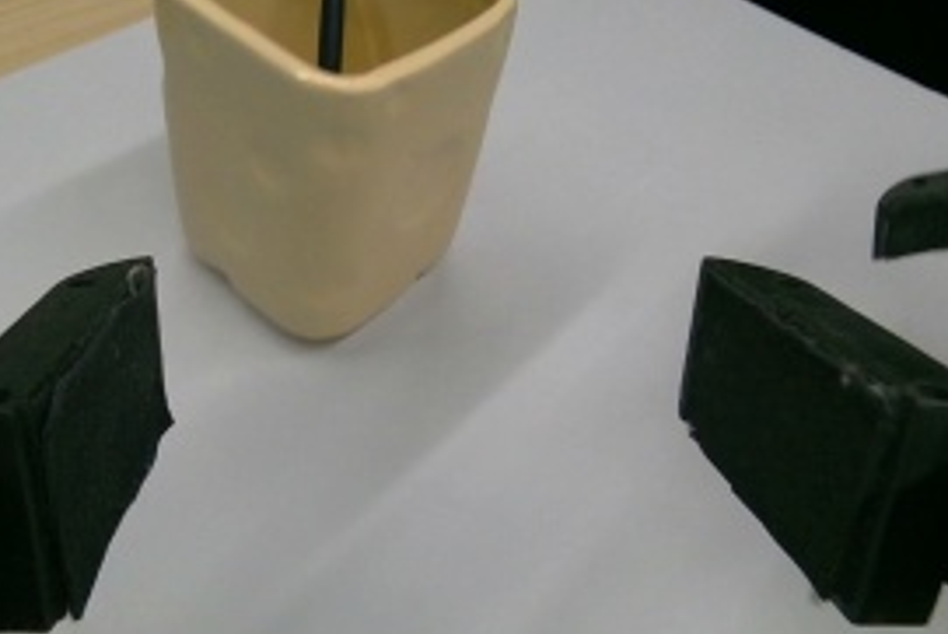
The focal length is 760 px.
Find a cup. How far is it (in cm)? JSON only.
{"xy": [323, 159], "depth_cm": 19.5}
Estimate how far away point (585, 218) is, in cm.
32.3
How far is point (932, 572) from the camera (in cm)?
7.5
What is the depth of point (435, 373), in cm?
26.4
